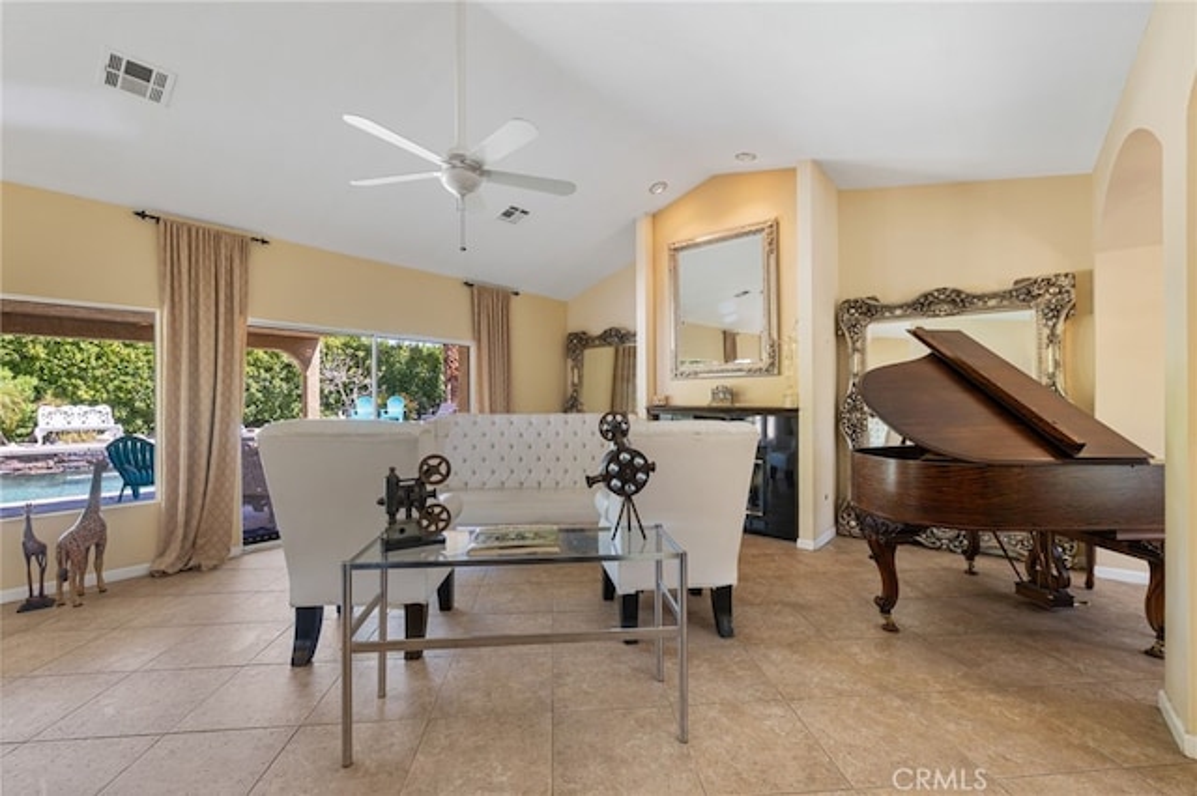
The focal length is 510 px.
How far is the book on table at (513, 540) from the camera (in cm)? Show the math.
Edges: (470, 541), (559, 538)
Actual size: about 35.6 cm
Size in the image = sqrt((559 - 470)^2 + (541 - 538)^2) = 89 px
Depth = focal length * actual size / size in the image = 510 * 35.6 / 89 = 204.0 cm
